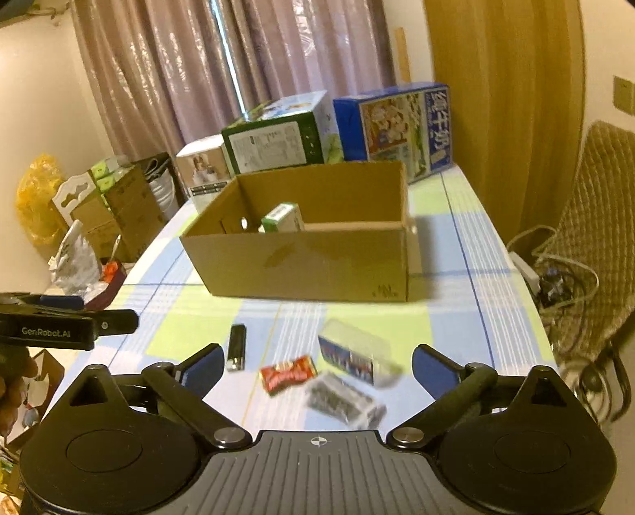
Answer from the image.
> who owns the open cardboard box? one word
Unknown
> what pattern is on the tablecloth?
Plaid checks
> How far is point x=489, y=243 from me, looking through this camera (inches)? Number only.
19.2
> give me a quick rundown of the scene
A black gripper faces a table with an open cardboard box and several small items in front of it. More boxes stand behind the open one, with shiny curtains in the background. There's clutter off to the left and a chair with some cables on the right.
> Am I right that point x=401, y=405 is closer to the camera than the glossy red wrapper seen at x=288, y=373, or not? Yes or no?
yes
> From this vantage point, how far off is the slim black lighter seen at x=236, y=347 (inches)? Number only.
16.2
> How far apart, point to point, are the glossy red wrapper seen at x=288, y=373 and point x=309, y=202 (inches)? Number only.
14.0
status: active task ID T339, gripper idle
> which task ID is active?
The active task ID is T339.
